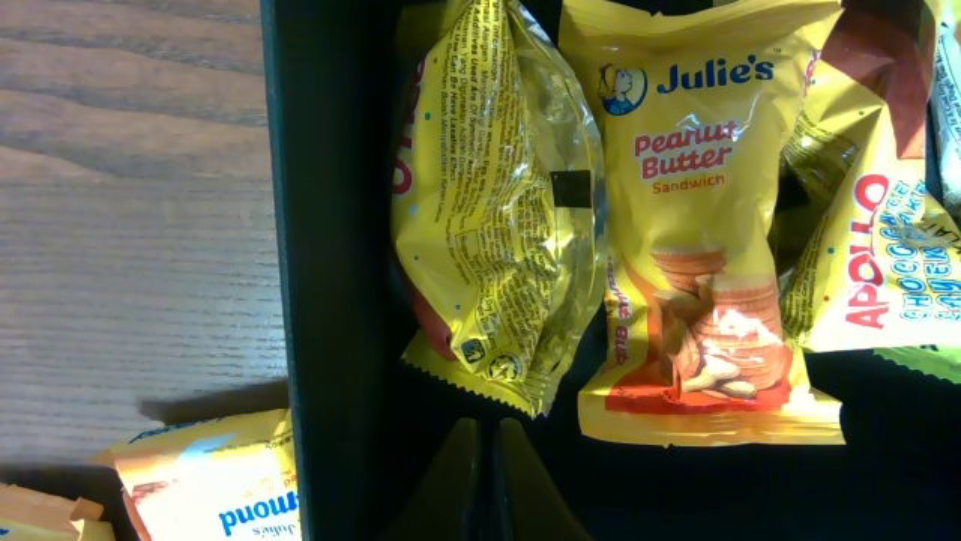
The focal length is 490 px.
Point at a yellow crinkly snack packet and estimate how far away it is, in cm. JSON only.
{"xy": [496, 224], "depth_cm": 11.7}
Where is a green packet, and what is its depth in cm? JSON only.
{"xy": [933, 359], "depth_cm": 12.4}
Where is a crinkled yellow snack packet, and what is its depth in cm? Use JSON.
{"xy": [873, 298], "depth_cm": 11.2}
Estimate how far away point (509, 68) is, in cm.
10.8
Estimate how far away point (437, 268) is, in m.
0.12
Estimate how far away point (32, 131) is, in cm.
14.6
